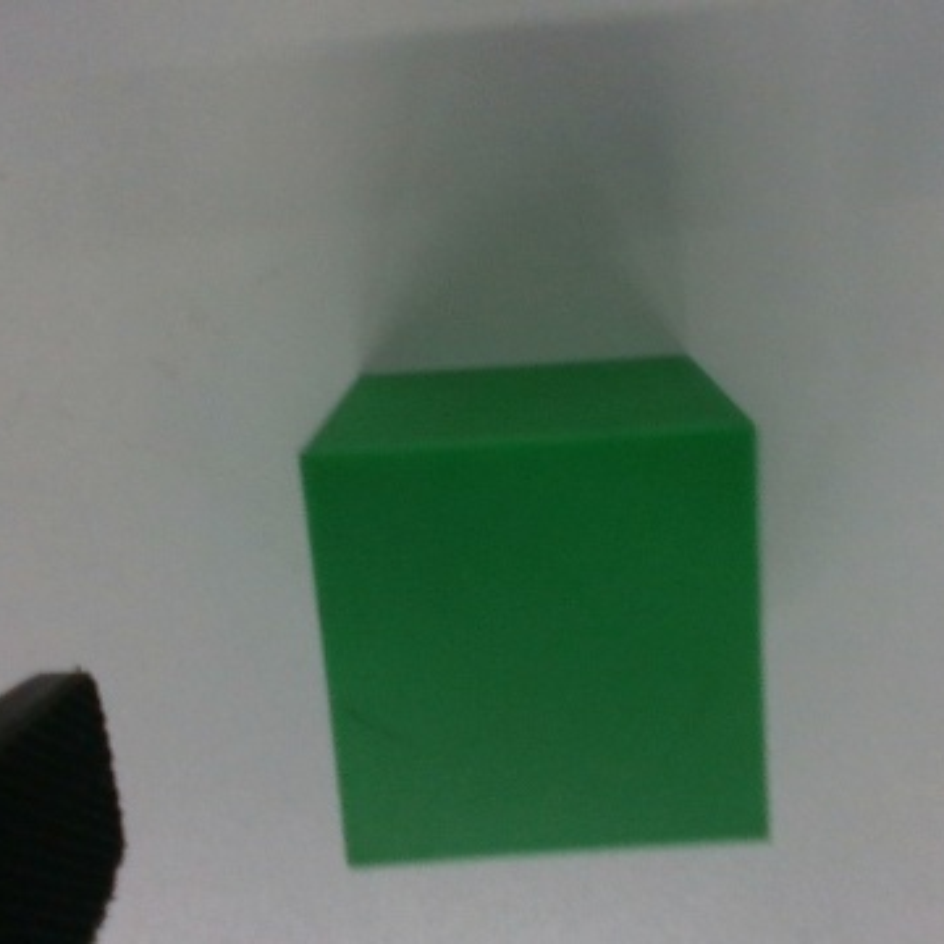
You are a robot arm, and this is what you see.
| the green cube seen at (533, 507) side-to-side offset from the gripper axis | 0.6cm to the left |
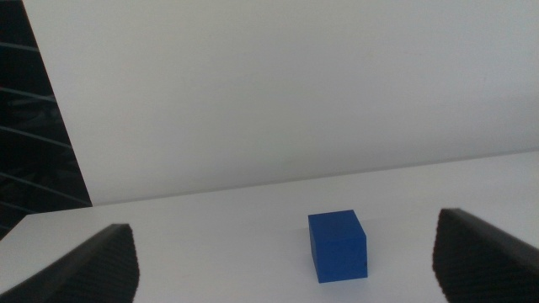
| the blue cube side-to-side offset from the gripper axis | 6.3cm to the right |
